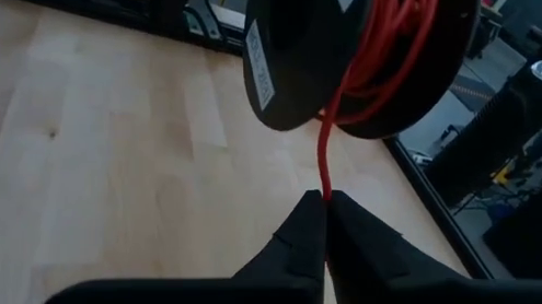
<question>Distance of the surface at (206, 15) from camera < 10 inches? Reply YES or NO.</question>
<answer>NO.</answer>
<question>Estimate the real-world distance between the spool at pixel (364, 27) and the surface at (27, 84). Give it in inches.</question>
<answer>15.9</answer>
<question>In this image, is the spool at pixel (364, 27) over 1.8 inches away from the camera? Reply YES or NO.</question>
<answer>YES.</answer>
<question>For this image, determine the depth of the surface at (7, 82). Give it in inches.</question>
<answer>14.4</answer>
